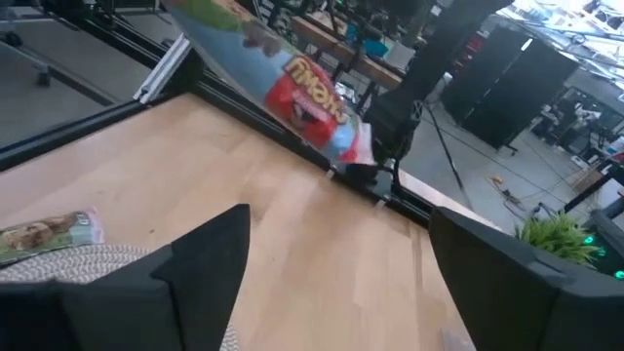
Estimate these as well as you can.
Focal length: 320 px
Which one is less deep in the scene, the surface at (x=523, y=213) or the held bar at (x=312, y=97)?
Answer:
The held bar at (x=312, y=97).
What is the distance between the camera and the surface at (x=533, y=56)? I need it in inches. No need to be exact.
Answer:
178 in.
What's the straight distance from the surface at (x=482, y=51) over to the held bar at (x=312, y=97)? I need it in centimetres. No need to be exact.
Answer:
561 cm.
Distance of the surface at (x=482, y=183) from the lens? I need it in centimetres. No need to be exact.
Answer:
371 cm.
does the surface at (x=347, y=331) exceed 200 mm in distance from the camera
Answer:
Yes.
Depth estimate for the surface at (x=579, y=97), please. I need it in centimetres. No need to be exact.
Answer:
449 cm.
